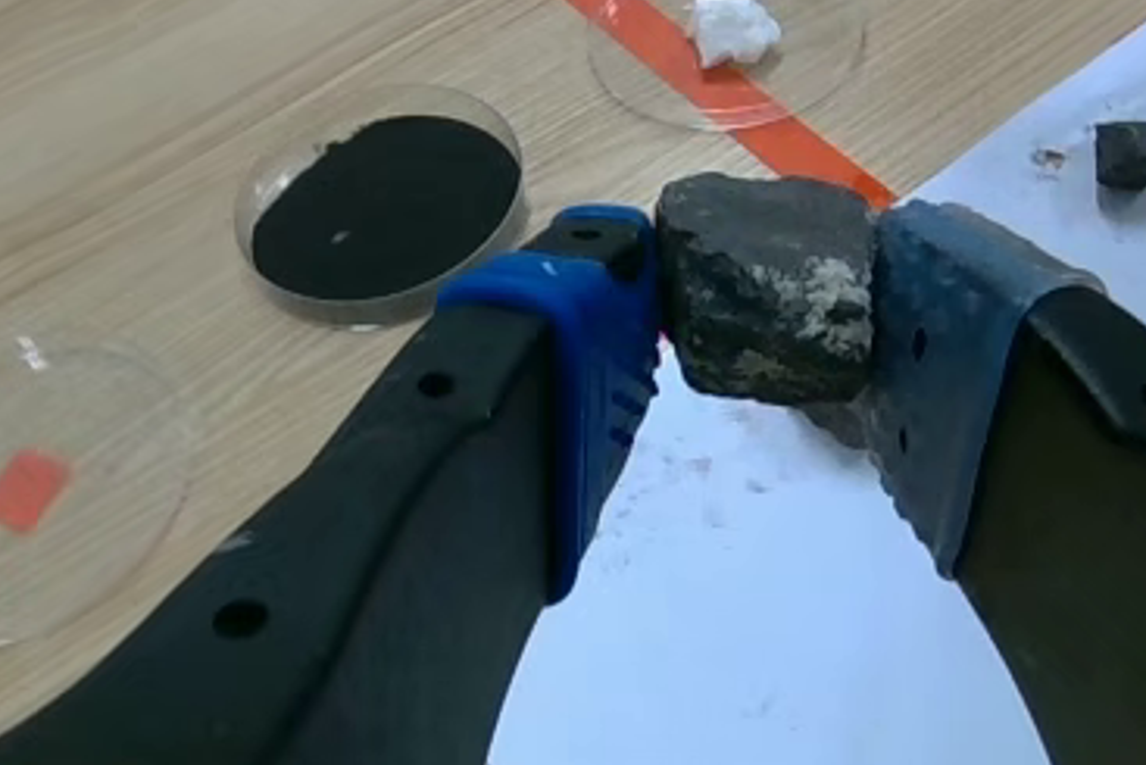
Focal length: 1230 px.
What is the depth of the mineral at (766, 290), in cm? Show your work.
Actual size ≈ 2.4 cm
Endpoints: (660, 287), (872, 294)
Size in pixels = √((872 - 660)² + (294 - 287)²) = 212 px
Depth = focal length · actual size / size in pixels = 1230 · 2.4 / 212 = 13.9 cm
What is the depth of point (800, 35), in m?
0.40
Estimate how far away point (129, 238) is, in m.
0.37
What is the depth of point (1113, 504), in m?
0.10
